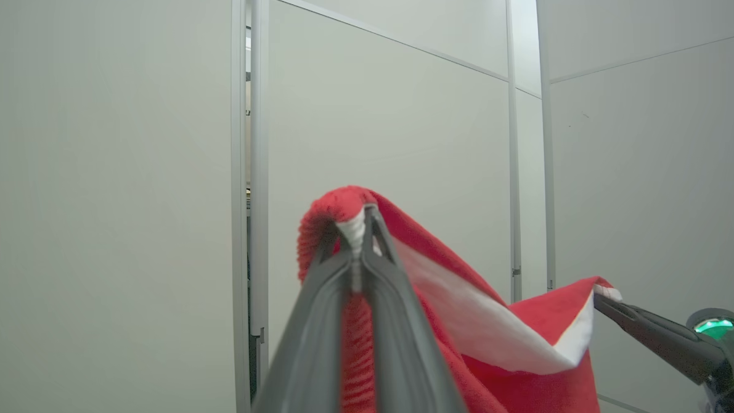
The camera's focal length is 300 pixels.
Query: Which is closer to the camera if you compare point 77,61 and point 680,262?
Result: point 77,61
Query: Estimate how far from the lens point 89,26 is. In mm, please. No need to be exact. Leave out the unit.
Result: 469
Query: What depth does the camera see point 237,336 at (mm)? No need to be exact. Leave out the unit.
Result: 619
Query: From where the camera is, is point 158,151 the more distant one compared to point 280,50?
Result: No
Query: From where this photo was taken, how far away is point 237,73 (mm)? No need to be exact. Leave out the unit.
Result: 620
